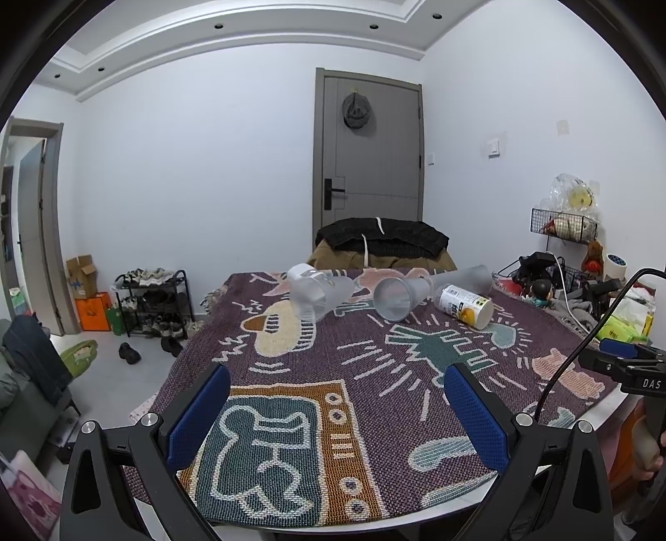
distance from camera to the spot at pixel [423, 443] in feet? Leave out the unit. 0.7
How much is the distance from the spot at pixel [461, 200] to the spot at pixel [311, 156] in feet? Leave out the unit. 3.5
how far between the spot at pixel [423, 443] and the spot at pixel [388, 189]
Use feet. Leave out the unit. 6.2
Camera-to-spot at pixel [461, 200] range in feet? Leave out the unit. 4.6
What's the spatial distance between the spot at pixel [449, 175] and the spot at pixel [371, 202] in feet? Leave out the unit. 2.1
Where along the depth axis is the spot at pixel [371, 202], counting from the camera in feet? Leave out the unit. 6.1
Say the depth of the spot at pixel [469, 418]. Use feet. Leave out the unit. 0.3
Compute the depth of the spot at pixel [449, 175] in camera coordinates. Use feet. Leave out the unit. 4.9
